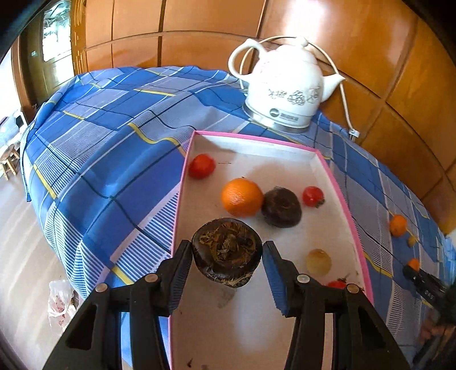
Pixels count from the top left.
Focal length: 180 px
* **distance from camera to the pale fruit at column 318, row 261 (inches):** 5
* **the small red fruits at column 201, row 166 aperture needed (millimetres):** 26
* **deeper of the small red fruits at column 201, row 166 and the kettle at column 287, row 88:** kettle
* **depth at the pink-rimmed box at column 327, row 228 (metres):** 0.19
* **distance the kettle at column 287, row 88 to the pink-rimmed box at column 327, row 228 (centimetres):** 23
